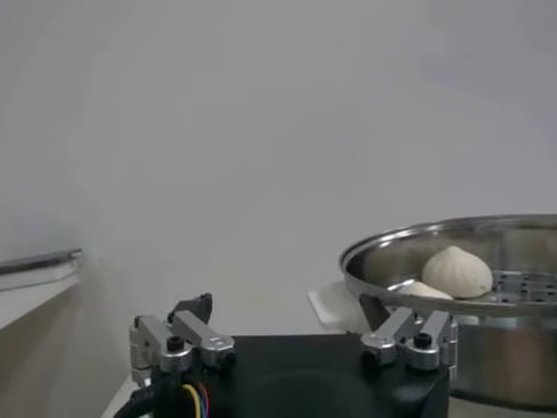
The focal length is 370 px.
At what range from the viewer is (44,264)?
595mm

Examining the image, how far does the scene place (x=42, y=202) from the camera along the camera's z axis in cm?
65.0

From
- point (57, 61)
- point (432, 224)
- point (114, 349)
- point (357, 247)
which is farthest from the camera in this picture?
point (114, 349)

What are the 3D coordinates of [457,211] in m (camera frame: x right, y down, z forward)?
(0.331, 0.005, 0.697)

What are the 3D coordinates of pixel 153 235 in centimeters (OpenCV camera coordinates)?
(-22.7, 4.8, 66.9)

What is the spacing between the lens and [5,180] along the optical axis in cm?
64.2

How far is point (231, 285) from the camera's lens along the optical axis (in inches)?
27.12

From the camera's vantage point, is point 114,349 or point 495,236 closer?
point 495,236

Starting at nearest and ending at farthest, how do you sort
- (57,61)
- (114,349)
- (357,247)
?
(357,247)
(57,61)
(114,349)

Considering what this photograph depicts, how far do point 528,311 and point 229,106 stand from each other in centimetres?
54.3

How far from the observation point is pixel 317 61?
0.655 meters

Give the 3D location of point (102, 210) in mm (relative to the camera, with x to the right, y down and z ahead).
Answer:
(-316, 3, 658)

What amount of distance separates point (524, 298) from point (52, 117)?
2.457ft

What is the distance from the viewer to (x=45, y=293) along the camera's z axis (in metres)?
0.557

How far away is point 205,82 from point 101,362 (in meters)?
0.553

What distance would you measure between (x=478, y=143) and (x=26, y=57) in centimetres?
81.1

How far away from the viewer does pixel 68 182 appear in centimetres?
65.0

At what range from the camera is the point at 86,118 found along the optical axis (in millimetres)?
642

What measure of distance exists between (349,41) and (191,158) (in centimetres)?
34.5

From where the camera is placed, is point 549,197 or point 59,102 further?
point 549,197

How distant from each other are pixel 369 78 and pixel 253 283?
1.383ft

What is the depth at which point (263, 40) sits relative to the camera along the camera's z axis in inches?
25.43
